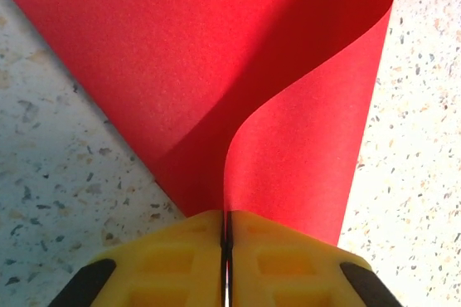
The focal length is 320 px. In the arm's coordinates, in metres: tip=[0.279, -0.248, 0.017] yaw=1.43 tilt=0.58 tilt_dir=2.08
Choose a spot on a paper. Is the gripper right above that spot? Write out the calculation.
Paper: pixel (148, 33)
Where the gripper would land: (220, 218)
Offset right in the image ≈ -0.021 m
Offset up in the image ≈ 0.054 m
Image right, in the arm's axes = (cos(yaw), sin(yaw)) = (cos(1.43), sin(1.43)) = (0.140, 0.990)
Image up, in the arm's axes = (-sin(yaw), cos(yaw)) = (-0.990, 0.140)
Move = offset right × image right + offset up × image up = -0.021 × (0.140, 0.990) + 0.054 × (-0.990, 0.140) = (-0.056, -0.013) m
New position = tip + move = (0.279, -0.248) + (-0.056, -0.013) = (0.223, -0.261) m
Distance to move = √((-0.056)² + (-0.013)²) = 0.057 m
Lined up (within 0.02 m)? 0.057 ≥ 0.02, so no
